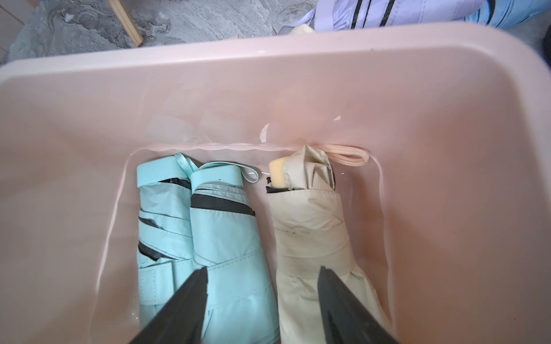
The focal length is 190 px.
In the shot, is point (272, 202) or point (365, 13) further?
point (365, 13)

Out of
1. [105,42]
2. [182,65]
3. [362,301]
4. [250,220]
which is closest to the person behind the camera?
[182,65]

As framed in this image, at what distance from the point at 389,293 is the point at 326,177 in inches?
3.88

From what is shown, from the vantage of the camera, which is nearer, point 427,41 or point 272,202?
point 427,41

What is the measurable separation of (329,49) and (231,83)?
5.4 cm

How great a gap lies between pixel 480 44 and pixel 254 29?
274 mm

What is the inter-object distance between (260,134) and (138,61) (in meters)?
0.093

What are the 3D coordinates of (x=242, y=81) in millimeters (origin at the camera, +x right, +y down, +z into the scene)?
(-12, -46, 108)

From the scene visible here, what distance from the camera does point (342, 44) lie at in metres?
0.087

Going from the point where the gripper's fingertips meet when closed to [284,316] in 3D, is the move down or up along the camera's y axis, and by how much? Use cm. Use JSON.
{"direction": "down", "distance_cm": 5.2}

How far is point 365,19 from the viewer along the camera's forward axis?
214 mm

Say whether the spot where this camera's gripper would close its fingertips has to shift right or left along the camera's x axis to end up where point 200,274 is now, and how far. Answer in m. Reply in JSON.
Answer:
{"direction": "left", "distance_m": 0.030}

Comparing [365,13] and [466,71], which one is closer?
[466,71]

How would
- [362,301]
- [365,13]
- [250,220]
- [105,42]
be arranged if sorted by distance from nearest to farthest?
[362,301], [250,220], [365,13], [105,42]

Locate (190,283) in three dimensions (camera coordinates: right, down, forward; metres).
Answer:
(-0.031, 0.044, 0.080)

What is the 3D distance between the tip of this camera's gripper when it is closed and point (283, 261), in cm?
6.4

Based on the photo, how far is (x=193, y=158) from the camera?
21.7cm

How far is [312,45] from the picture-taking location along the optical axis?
0.089m

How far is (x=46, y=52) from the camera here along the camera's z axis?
1.169ft

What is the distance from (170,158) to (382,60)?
0.198 m

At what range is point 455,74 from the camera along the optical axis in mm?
86

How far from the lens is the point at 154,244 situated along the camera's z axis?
0.186 m

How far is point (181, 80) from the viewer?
11.1cm

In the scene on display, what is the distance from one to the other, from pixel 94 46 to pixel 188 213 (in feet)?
1.180

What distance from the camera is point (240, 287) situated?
0.164 meters

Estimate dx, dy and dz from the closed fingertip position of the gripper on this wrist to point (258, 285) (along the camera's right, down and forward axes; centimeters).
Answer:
(-0.6, 4.4, 7.4)

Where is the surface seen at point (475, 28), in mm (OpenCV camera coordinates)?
(84, -52, 76)
